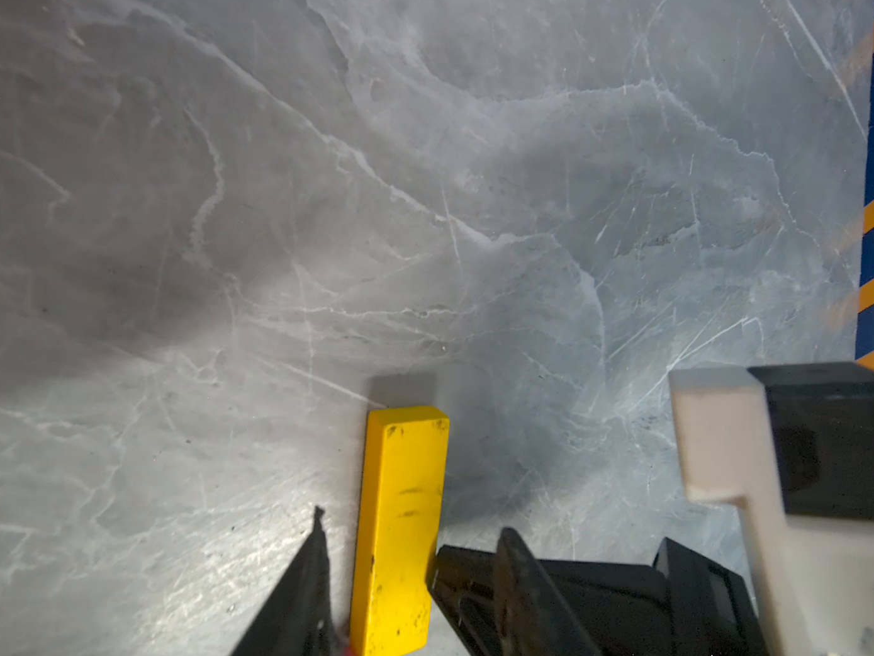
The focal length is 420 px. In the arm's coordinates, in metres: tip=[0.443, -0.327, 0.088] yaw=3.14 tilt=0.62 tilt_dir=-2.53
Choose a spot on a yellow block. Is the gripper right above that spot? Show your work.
Yellow block: at (406, 434)
Spot straight below the gripper: (322, 439)
Offset right in the image ≈ 0.027 m
Offset up in the image ≈ 0.002 m
Image right, in the arm's axes = (cos(yaw), sin(yaw)) = (cos(3.14), sin(3.14)) = (-1.000, 0.002)
Image up, in the arm's axes = (-sin(yaw), cos(yaw)) = (-0.002, -1.000)
Move = offset right * image right + offset up * image up = 0.027 * (-1.000, 0.002) + 0.002 * (-0.002, -1.000) = (-0.027, -0.002) m
Target = tip + move = (0.443, -0.327) + (-0.027, -0.002) = (0.416, -0.329) m
Distance to move = sqrt((-0.027)^2 + (-0.002)^2) = 0.027 m
Lined up (within 0.02 m)? 0.027 >= 0.02, so no
